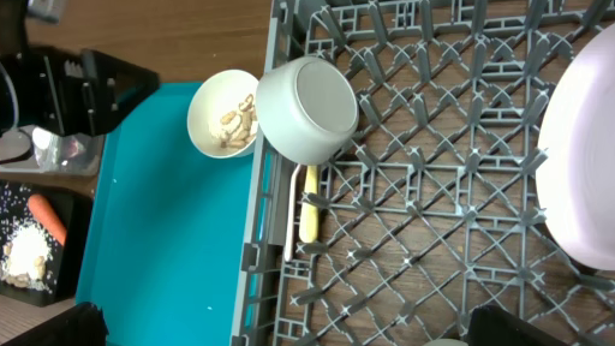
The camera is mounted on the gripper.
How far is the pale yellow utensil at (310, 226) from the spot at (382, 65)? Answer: approximately 215 mm
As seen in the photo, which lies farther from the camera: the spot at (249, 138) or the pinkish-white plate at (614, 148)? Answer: the spot at (249, 138)
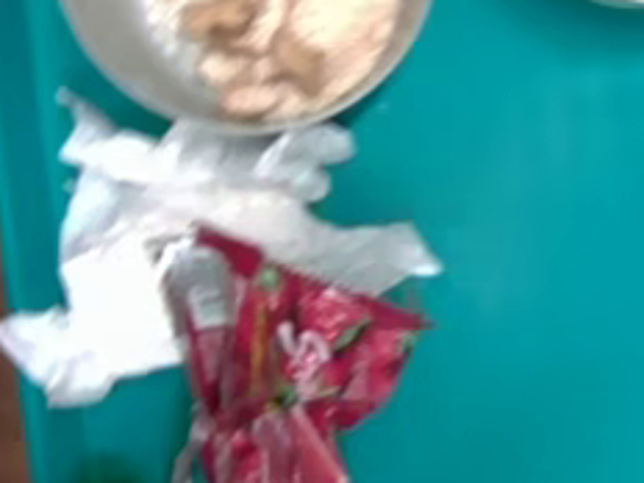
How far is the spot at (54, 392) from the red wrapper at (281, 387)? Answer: approximately 90 mm
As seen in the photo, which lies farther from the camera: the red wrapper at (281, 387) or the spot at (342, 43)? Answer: the spot at (342, 43)
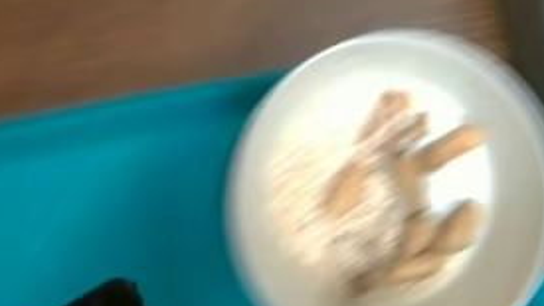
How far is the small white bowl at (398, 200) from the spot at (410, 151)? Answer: approximately 21 mm
